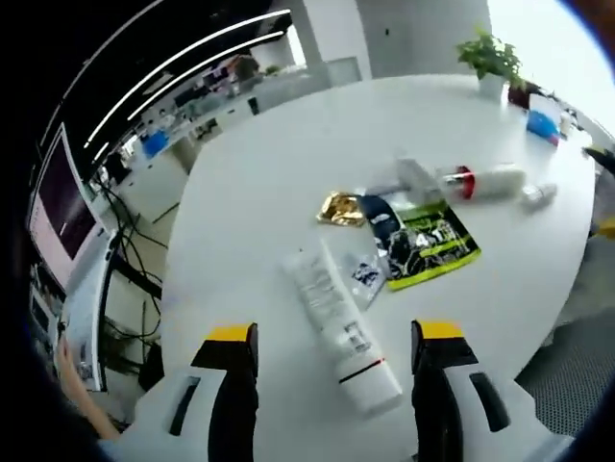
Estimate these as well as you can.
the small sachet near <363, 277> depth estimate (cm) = 20.6
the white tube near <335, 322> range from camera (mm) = 160
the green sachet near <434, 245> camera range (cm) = 20.6
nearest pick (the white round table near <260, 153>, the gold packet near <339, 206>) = gold packet
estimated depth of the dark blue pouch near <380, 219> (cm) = 24.5
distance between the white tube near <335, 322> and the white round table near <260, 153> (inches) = 18.0
